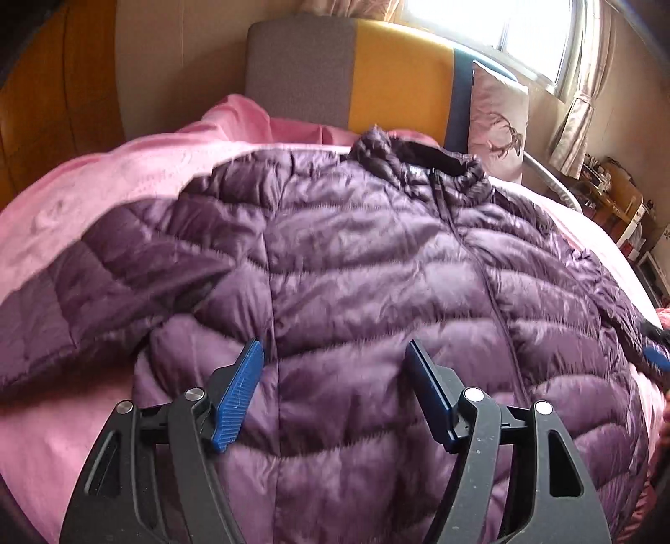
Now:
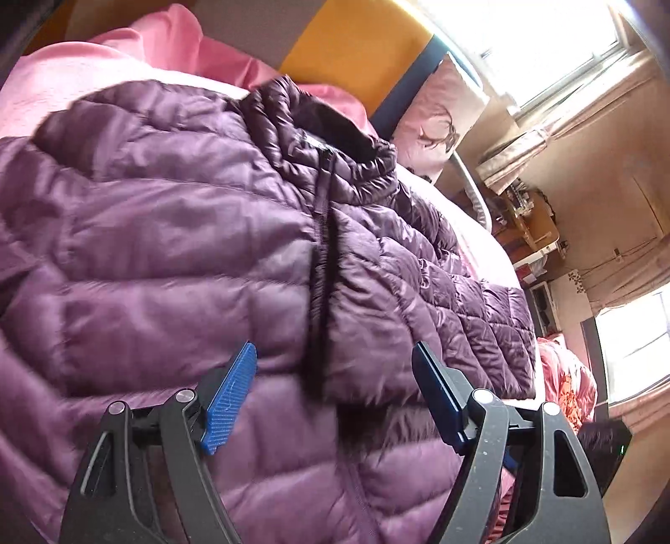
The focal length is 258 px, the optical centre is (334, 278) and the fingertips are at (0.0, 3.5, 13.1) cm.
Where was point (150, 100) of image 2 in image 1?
[287, 159]
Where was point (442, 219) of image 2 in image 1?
[536, 207]
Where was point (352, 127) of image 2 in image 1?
[439, 152]
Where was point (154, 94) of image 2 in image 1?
[287, 155]
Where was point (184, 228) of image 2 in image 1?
[357, 234]
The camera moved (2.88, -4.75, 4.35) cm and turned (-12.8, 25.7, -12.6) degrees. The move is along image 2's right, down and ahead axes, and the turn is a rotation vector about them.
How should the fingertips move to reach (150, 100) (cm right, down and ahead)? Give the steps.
Same point in image 1: (287, 159)
Lens distortion: too large to triangulate
Depth by eye ≈ 11.4 cm
Right of the camera ≈ -13.2 cm
Down from the camera ≈ -12.7 cm
From the fingertips = (right, down, depth) - fingertips = (-13.2, -12.7, 11.4) - (0.0, 3.5, 13.1) = (-13.2, -16.2, -1.7) cm
Between the fingers? no
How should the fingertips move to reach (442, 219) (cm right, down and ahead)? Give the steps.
Same point in image 1: (536, 207)
Lens distortion: too large to triangulate
Depth by eye ≈ 30.0 cm
Right of the camera ≈ 13.7 cm
Down from the camera ≈ -7.5 cm
From the fingertips = (right, down, depth) - fingertips = (13.7, -7.5, 30.0) - (0.0, 3.5, 13.1) = (13.7, -11.0, 16.9) cm
Between the fingers? no
